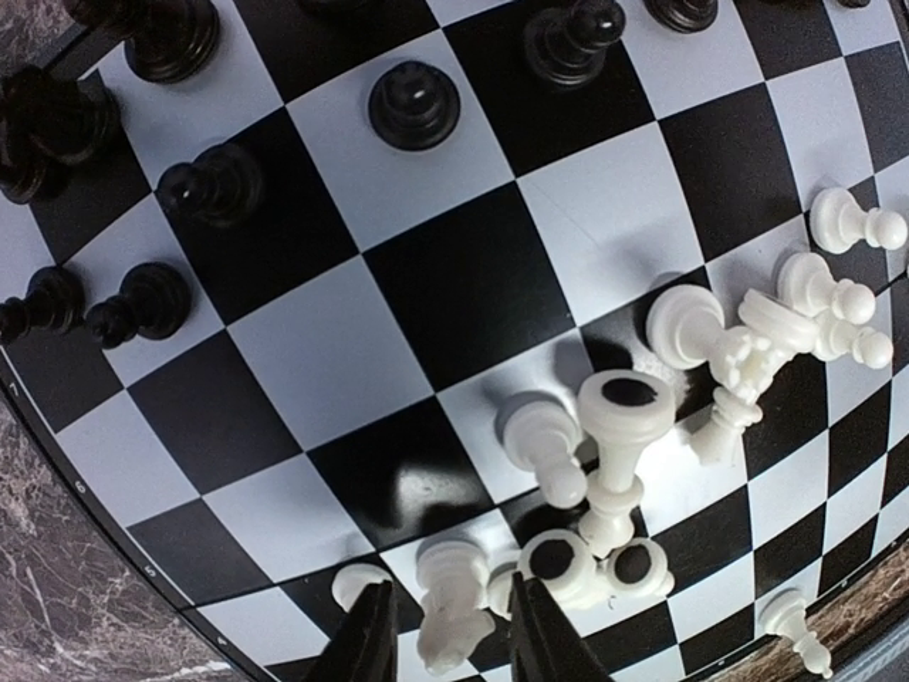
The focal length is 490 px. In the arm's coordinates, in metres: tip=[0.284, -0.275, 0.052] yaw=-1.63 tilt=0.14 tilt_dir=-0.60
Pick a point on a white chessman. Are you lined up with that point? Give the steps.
White chessman: pixel (627, 408)
Spot straight below the gripper: (451, 585)
Error right in the picture: about 0.033 m
Error up in the picture: about 0.042 m
Picture right, in the arm's axes = (cos(yaw), sin(yaw)) = (cos(-1.63), sin(-1.63)) = (-0.059, -0.998)
Picture up, in the arm's axes = (-sin(yaw), cos(yaw)) = (0.998, -0.059)
Move = error right * picture right + error up * picture up = 0.033 * (-0.059, -0.998) + 0.042 * (0.998, -0.059) = (0.040, -0.035) m
New position = tip + move = (0.284, -0.275) + (0.040, -0.035) = (0.324, -0.310) m
Distance to move = sqrt(0.040^2 + (-0.035)^2) = 0.053 m
Lined up (within 0.02 m)? 0.053 >= 0.02, so no
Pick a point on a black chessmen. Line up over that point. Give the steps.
Black chessmen: pixel (415, 100)
Spot straight below the gripper: (451, 585)
Error right in the picture: about -0.005 m
Error up in the picture: about 0.093 m
Picture right, in the arm's axes = (cos(yaw), sin(yaw)) = (cos(-1.63), sin(-1.63)) = (-0.059, -0.998)
Picture up, in the arm's axes = (-sin(yaw), cos(yaw)) = (0.998, -0.059)
Move = error right * picture right + error up * picture up = -0.005 * (-0.059, -0.998) + 0.093 * (0.998, -0.059) = (0.093, 0.000) m
New position = tip + move = (0.284, -0.275) + (0.093, 0.000) = (0.377, -0.275) m
Distance to move = sqrt(0.093^2 + 0.000^2) = 0.093 m
Lined up before moving (within 0.02 m)? 0.093 >= 0.02, so no
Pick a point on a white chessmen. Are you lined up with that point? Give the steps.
White chessmen: pixel (781, 618)
Spot straight below the gripper: (451, 585)
Error right in the picture: about 0.121 m
Error up in the picture: about -0.056 m
Picture right, in the arm's axes = (cos(yaw), sin(yaw)) = (cos(-1.63), sin(-1.63)) = (-0.059, -0.998)
Picture up, in the arm's axes = (-sin(yaw), cos(yaw)) = (0.998, -0.059)
Move = error right * picture right + error up * picture up = 0.121 * (-0.059, -0.998) + (-0.056) * (0.998, -0.059) = (-0.063, -0.117) m
New position = tip + move = (0.284, -0.275) + (-0.063, -0.117) = (0.221, -0.392) m
Distance to move = sqrt((-0.063)^2 + (-0.117)^2) = 0.133 m
Lined up (within 0.02 m)? 0.133 >= 0.02, so no
